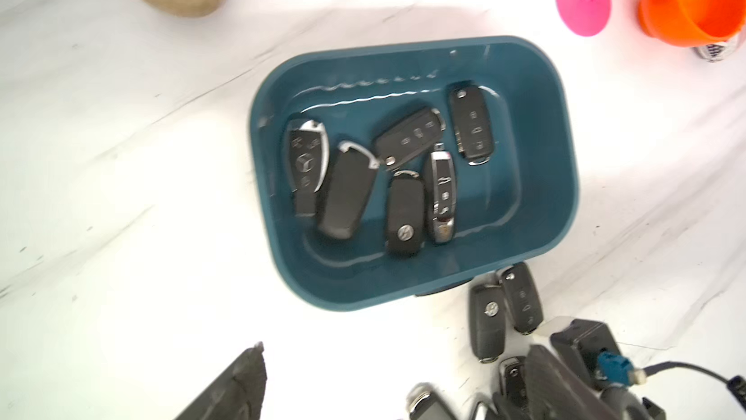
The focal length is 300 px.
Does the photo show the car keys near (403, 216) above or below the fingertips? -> Above
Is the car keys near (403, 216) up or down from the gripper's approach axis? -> Down
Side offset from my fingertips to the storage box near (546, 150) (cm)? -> Right: 14.4 cm
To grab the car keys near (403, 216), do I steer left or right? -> Right
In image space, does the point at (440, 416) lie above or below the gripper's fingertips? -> Below
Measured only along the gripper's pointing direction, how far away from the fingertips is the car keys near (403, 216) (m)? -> 0.160 m
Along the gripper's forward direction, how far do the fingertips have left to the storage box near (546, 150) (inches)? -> 7.4 in
